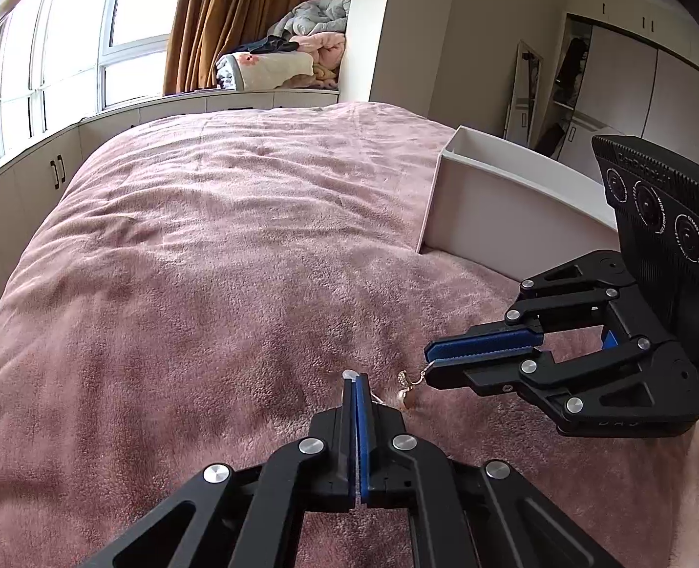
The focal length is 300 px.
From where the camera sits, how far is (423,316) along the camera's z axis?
0.20m

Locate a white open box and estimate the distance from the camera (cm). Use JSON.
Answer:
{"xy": [491, 202], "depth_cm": 22.6}

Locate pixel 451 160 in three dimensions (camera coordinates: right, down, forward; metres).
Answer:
(0.079, -0.098, 0.213)

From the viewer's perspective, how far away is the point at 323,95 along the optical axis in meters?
1.45

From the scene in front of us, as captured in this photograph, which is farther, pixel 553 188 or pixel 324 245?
pixel 553 188

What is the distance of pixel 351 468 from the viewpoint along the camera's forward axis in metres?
0.07

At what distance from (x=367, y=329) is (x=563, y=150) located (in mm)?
2769

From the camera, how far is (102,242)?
0.643 ft

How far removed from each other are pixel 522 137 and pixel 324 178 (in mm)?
2629

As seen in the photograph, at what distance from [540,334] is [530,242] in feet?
0.46

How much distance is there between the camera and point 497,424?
14.0 cm

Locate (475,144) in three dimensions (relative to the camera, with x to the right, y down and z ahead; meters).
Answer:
(0.160, -0.183, 0.333)

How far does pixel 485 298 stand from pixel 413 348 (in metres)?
0.08

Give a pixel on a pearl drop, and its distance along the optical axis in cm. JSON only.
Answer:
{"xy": [404, 393], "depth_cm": 14.7}

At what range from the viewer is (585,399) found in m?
0.08

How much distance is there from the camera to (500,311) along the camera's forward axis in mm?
208

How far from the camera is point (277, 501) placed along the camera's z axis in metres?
0.05

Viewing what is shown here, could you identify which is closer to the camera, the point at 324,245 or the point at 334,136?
the point at 324,245

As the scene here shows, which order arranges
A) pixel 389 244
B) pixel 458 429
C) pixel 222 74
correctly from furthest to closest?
pixel 222 74 > pixel 389 244 > pixel 458 429

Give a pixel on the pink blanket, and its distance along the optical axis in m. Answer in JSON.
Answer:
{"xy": [198, 265], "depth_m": 0.187}
